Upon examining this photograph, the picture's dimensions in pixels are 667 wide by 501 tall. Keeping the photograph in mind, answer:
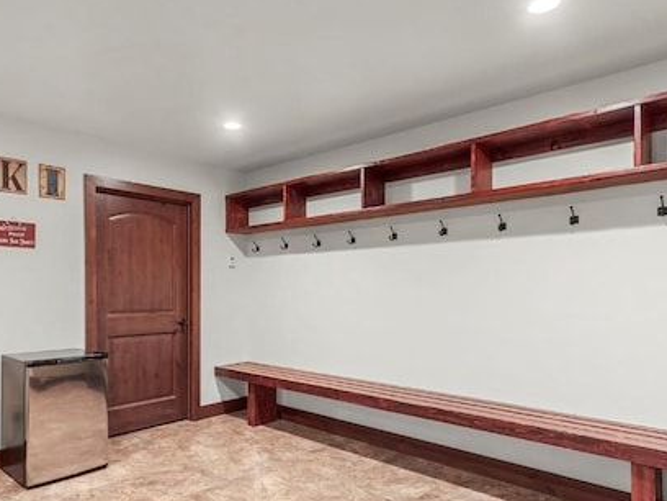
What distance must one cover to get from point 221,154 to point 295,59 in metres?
1.95

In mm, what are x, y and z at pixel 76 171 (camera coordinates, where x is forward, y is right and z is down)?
(3814, -2045, -625)

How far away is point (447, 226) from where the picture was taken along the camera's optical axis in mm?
3698

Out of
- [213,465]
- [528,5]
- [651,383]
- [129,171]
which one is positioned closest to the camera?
[528,5]

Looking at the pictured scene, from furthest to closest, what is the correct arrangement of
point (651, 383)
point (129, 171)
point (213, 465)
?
point (129, 171) > point (213, 465) > point (651, 383)

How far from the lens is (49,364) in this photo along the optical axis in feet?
10.0

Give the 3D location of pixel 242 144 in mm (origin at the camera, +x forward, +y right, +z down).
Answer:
(4234, -784, -887)

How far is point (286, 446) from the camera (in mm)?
3872

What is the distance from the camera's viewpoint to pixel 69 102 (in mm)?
3197

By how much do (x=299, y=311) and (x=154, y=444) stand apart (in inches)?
67.1

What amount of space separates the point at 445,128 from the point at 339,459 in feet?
8.34

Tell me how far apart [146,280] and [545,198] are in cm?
326

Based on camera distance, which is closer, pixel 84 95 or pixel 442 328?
pixel 84 95

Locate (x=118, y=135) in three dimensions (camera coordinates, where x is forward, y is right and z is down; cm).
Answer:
(388, -172, -91)

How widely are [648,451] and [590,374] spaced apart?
61cm

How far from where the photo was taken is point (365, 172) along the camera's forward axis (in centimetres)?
387

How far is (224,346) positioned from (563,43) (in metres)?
3.72

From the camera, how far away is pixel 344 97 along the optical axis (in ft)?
10.8

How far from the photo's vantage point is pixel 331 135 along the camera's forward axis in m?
4.07

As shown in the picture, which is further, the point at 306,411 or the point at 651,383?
the point at 306,411

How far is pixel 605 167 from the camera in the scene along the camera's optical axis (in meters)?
3.05

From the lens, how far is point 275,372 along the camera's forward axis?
4367 mm

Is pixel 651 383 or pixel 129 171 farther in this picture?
pixel 129 171
